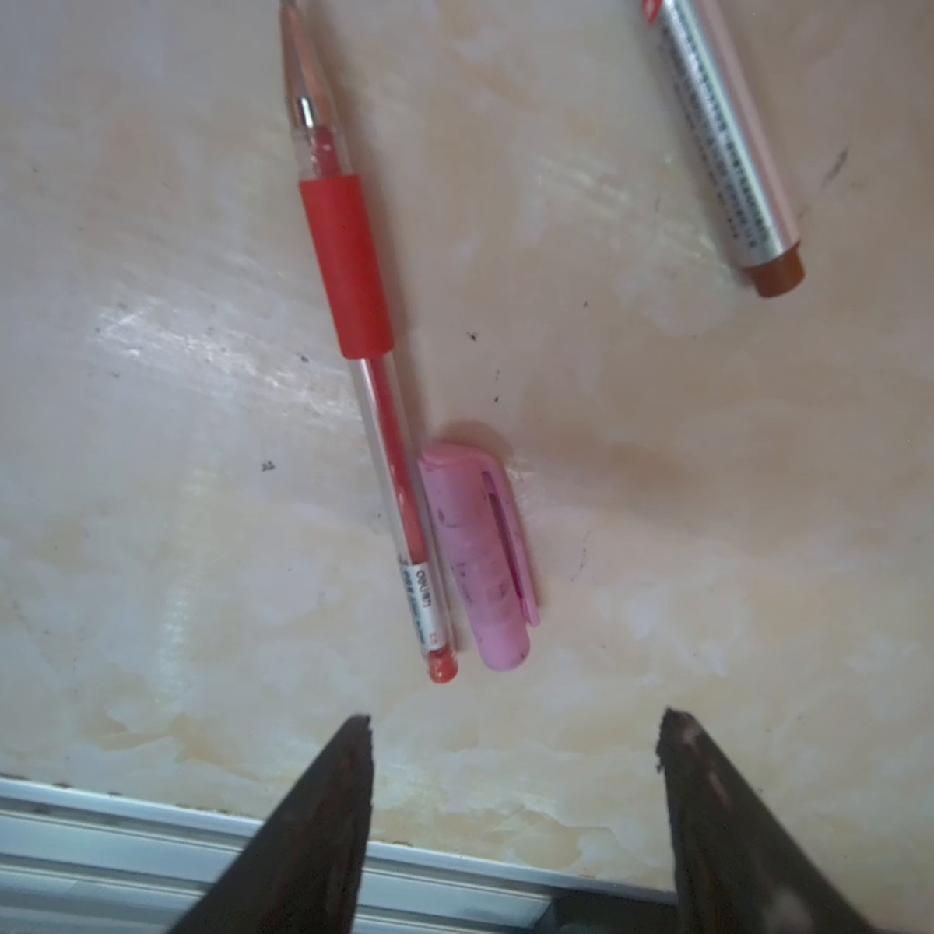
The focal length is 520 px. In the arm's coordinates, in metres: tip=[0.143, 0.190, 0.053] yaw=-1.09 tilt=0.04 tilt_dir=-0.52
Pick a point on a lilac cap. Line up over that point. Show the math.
Lilac cap: pixel (482, 557)
Where the gripper would land: (505, 601)
Gap right in the image ≈ -0.005 m
Gap up in the image ≈ 0.012 m
Image right, in the arm's axes = (cos(yaw), sin(yaw)) = (cos(-1.09), sin(-1.09)) = (0.462, -0.887)
Image up, in the arm's axes = (-sin(yaw), cos(yaw)) = (0.887, 0.462)
Move = gap right × image right + gap up × image up = -0.005 × (0.462, -0.887) + 0.012 × (0.887, 0.462) = (0.008, 0.010) m
New position = tip + move = (0.143, 0.190) + (0.008, 0.010) = (0.151, 0.200) m
Distance to move = √(0.008² + 0.010²) = 0.013 m
Lined up to begin with (within 0.02 m)? 0.013 < 0.02, so yes
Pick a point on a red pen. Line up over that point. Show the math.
Red pen: pixel (359, 324)
Where the gripper would land: (505, 601)
Gap right in the image ≈ -0.027 m
Gap up in the image ≈ 0.063 m
Image right, in the arm's axes = (cos(yaw), sin(yaw)) = (cos(-1.09), sin(-1.09)) = (0.462, -0.887)
Image up, in the arm's axes = (-sin(yaw), cos(yaw)) = (0.887, 0.462)
Move = gap right × image right + gap up × image up = -0.027 × (0.462, -0.887) + 0.063 × (0.887, 0.462) = (0.043, 0.053) m
New position = tip + move = (0.143, 0.190) + (0.043, 0.053) = (0.186, 0.243) m
Distance to move = √(0.043² + 0.053²) = 0.068 m
Lined up to begin with (within 0.02 m)? 0.068 ≥ 0.02, so no
